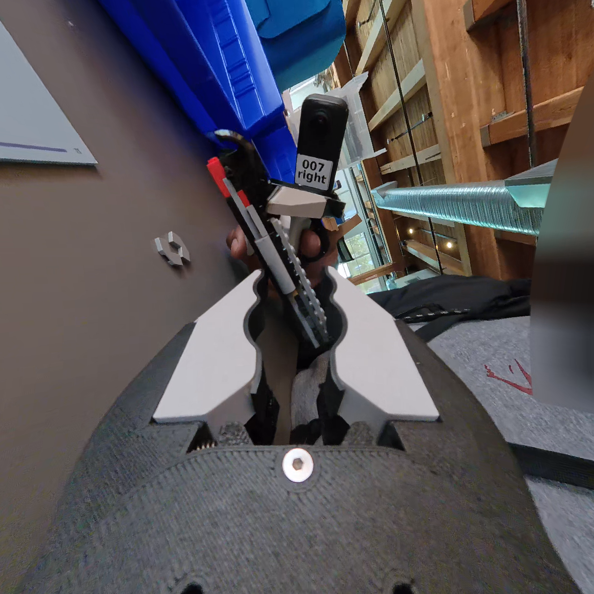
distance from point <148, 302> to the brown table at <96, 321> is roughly 3.0 cm
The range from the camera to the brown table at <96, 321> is 9.9 cm.
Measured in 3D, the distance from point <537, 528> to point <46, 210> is 16.6 cm.
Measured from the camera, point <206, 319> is 9.5 cm away.
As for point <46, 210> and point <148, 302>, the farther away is point <148, 302>.
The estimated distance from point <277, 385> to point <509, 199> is 284.4 cm.
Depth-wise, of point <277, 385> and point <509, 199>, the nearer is point <277, 385>.
